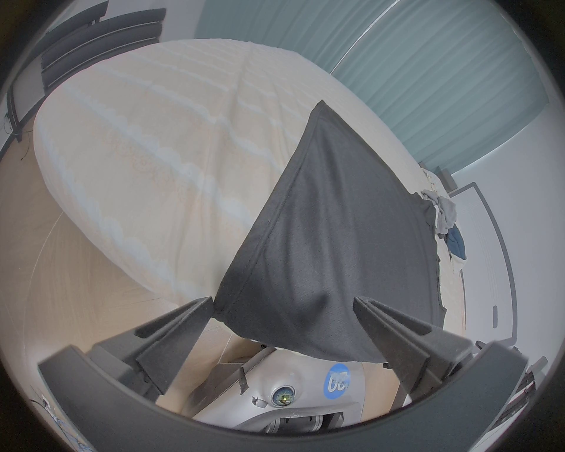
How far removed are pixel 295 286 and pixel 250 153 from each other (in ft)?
0.44

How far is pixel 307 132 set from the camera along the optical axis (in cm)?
21.0

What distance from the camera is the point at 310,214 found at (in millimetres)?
148

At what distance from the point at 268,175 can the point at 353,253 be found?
4.95 inches

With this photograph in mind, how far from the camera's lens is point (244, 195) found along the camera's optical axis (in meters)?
0.13

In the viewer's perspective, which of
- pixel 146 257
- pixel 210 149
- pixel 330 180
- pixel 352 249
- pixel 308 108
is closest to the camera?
pixel 146 257

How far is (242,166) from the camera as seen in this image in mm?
138

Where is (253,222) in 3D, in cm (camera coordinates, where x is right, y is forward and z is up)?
(-2.3, 12.4, 0.3)

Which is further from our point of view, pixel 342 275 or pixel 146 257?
pixel 342 275

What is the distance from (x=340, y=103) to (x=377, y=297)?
59.5 cm

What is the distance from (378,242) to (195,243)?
0.22m

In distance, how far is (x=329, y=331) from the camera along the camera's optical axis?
120 millimetres

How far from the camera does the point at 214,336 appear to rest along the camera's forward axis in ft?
1.29

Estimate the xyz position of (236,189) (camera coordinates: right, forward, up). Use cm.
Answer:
(-3.9, 12.7, 3.1)

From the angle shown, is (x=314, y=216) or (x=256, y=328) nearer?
(x=256, y=328)

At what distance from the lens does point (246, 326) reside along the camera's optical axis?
0.10 meters

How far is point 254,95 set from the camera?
19.9cm

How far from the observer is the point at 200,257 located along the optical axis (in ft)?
0.32

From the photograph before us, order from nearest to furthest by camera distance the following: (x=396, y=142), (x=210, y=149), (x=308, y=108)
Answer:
(x=210, y=149), (x=308, y=108), (x=396, y=142)

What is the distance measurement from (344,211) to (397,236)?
6.07 inches

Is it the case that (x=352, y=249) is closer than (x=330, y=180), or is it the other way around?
(x=352, y=249)

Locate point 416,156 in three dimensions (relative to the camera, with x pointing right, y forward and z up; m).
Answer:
(1.478, 1.243, 0.758)

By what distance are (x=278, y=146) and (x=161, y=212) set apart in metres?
0.14
